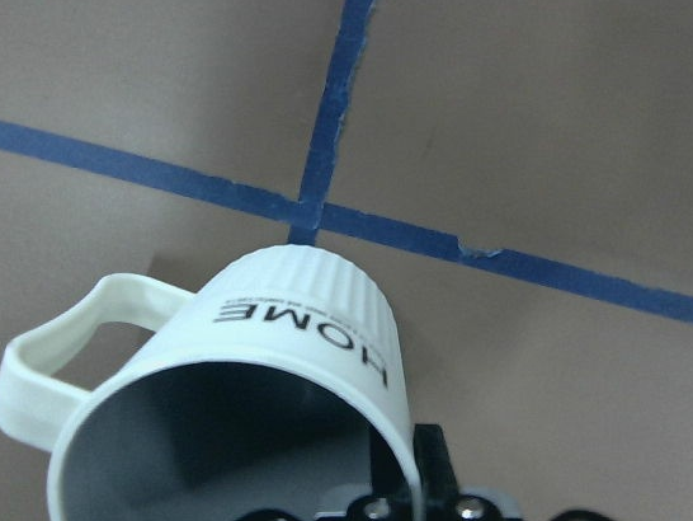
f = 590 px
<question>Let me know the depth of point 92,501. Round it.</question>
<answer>Approximately 14 centimeters.</answer>
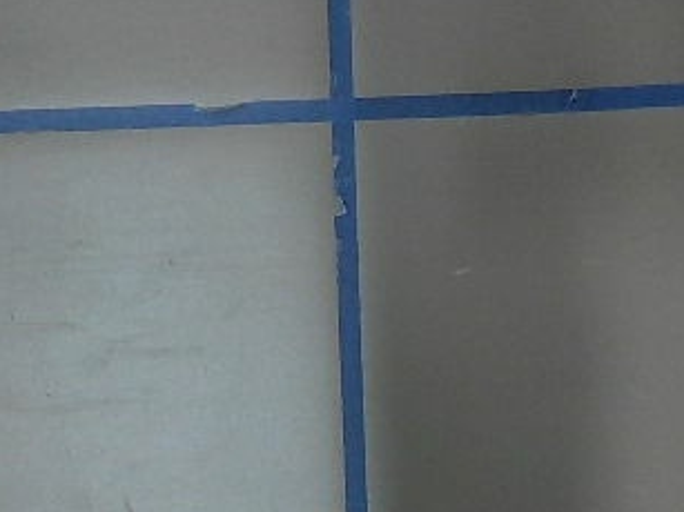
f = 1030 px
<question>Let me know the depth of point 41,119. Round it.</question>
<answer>Approximately 45 centimeters.</answer>
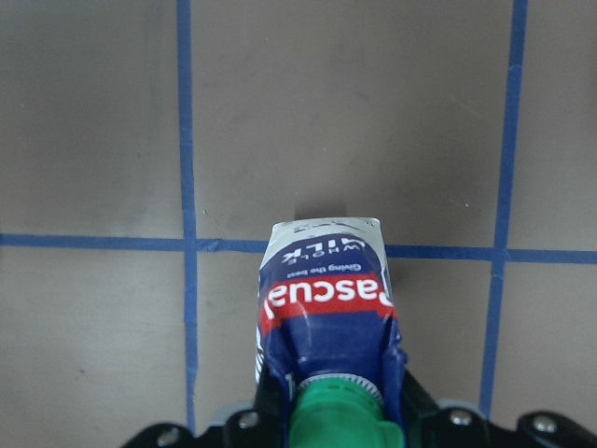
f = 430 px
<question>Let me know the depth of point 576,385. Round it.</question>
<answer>Approximately 34 centimeters.</answer>
